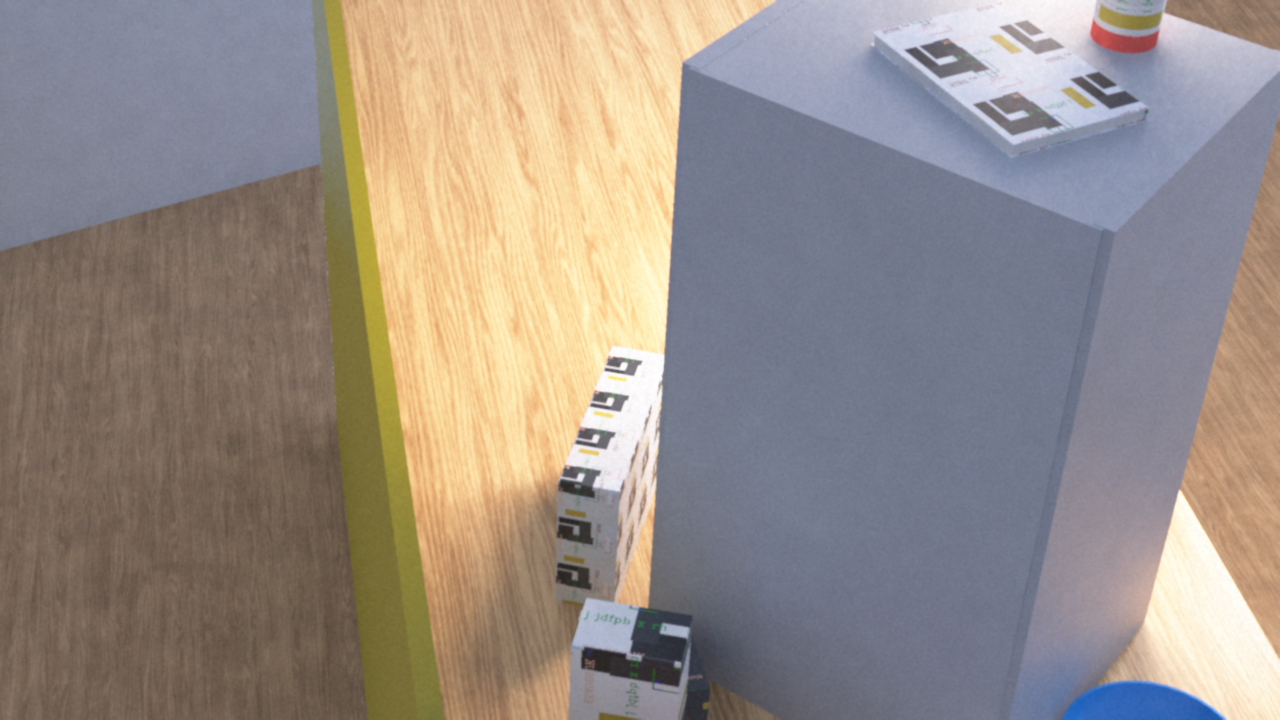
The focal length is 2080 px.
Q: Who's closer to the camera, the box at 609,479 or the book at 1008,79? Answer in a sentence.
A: Comparing how far the box at 609,479 and the book at 1008,79 are from the camera, the nearer is the book.
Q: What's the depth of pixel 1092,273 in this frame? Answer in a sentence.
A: The z-distance from the camera to pixel 1092,273 is 144 cm.
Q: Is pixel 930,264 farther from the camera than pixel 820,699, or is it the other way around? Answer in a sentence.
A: In this photo, of pixel 930,264 and pixel 820,699, the more distant one is pixel 820,699.
